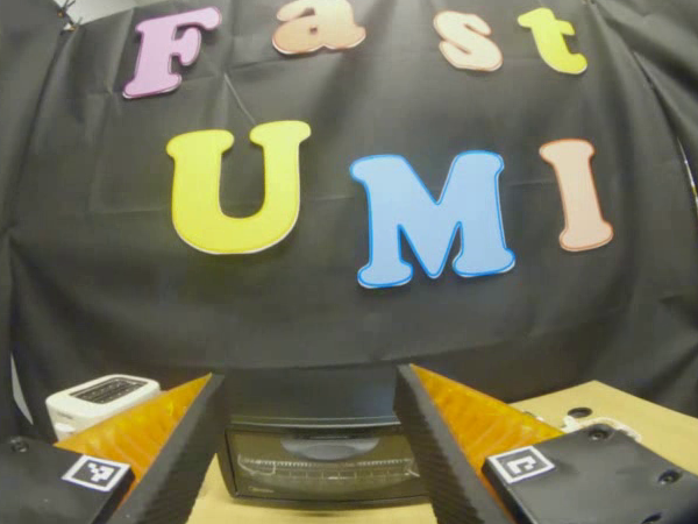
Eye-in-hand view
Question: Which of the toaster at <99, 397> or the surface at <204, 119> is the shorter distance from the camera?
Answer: the toaster at <99, 397>

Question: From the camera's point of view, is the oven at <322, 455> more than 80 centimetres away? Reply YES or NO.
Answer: NO

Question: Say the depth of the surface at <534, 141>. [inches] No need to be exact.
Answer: around 34 inches

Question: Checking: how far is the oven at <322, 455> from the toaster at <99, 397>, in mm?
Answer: around 403 millimetres

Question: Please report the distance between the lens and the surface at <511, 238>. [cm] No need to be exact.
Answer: around 83 centimetres

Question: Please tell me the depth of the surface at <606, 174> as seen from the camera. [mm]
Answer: around 851 millimetres

